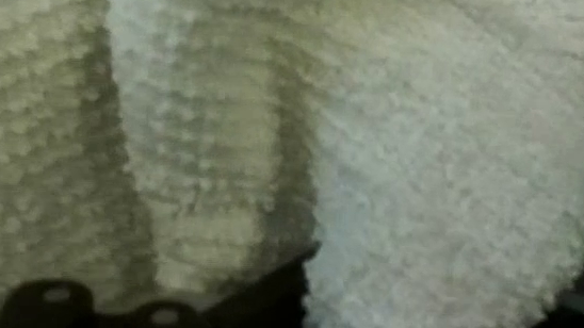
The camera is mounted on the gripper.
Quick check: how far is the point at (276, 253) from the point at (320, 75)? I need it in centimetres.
3 cm
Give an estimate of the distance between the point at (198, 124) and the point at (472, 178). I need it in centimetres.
5 cm
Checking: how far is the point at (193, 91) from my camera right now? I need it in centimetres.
13 cm
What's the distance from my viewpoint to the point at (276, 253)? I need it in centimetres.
14 cm
